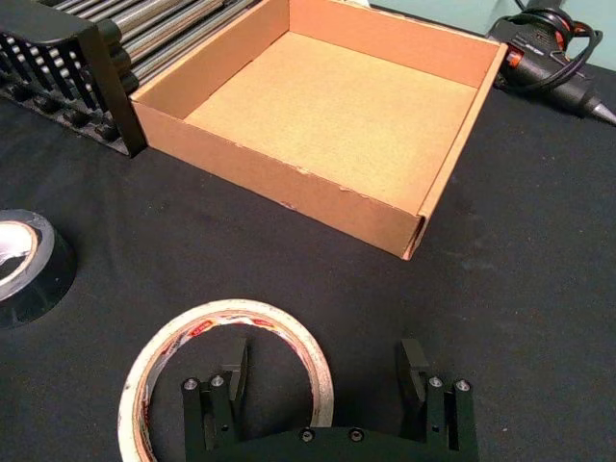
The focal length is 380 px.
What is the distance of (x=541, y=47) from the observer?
291mm

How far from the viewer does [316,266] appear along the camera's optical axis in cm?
21.4

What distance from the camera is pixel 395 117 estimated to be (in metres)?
0.29

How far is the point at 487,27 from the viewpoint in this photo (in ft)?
1.23

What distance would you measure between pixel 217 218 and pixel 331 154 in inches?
3.62

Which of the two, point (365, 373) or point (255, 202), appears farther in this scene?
point (255, 202)

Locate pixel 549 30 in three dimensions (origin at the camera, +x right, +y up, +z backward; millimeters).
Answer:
(186, 161, -292)

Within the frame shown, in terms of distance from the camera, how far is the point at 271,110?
0.964 ft

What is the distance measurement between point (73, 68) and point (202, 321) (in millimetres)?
173

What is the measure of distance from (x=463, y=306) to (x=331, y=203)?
3.54 inches

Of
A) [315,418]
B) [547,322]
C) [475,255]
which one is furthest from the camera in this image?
[475,255]

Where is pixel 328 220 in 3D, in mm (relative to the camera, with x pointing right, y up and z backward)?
(11, 9, -226)

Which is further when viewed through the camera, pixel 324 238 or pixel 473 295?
pixel 324 238

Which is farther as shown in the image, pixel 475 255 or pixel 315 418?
pixel 475 255

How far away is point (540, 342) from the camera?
19.0 cm

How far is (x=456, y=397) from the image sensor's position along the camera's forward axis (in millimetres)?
148

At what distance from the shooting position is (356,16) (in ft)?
1.07

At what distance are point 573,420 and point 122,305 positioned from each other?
0.734 feet

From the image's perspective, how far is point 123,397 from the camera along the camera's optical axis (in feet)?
0.54

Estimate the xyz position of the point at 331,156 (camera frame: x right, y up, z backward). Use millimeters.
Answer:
(15, 56, -264)

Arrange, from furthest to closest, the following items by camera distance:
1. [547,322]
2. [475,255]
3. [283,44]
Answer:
[283,44] → [475,255] → [547,322]

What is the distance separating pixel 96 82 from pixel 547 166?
29.5 centimetres

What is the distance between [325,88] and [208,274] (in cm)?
19.0
